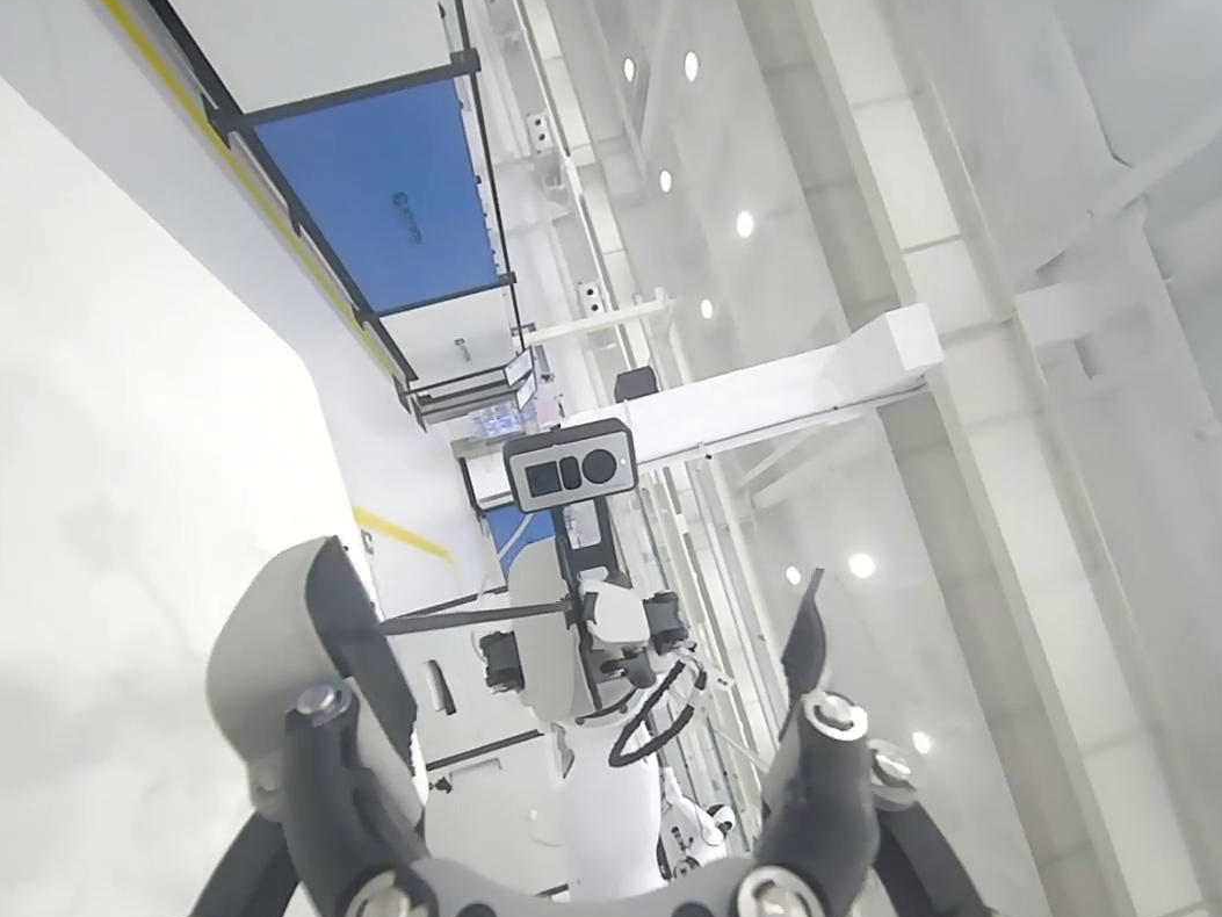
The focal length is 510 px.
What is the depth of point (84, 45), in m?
1.280
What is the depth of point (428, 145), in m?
2.019
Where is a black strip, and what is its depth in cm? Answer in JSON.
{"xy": [467, 63], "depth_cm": 170.4}
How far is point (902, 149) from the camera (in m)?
2.767
